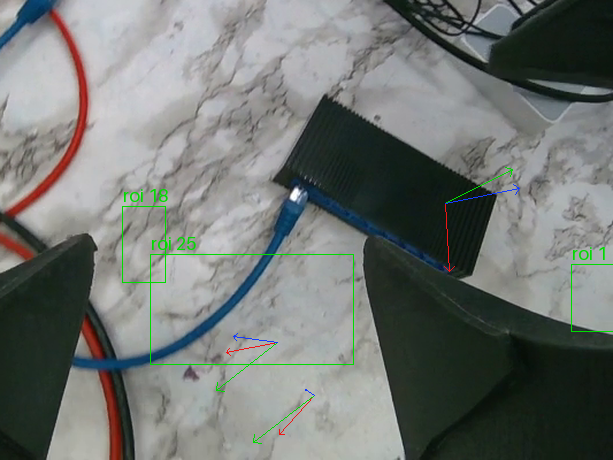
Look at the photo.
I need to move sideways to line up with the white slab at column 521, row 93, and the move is 225mm right.
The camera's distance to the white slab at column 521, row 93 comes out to 356mm.
